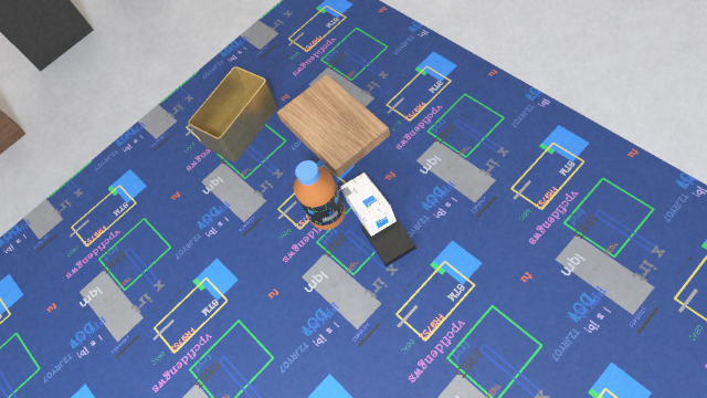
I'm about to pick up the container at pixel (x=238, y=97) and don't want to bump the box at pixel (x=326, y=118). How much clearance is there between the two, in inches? 0.8 in
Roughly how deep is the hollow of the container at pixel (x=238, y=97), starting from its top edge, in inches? 2.6 in
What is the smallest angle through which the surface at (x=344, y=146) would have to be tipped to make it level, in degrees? 0 deg
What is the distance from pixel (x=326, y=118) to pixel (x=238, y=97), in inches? 6.8 in
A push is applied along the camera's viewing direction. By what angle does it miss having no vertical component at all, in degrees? 61 deg
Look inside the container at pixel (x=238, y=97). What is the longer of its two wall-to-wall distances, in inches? 4.8 in
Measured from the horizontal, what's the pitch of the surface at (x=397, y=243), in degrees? 0 deg
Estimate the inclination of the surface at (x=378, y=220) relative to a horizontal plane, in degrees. 75 deg
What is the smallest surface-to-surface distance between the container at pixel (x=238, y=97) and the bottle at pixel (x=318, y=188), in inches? 6.2 in
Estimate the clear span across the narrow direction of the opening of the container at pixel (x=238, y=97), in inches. 2.6 in
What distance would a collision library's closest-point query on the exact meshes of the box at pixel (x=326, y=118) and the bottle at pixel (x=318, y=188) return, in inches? 1.3 in
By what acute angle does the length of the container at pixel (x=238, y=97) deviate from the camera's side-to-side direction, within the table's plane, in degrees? 57 deg
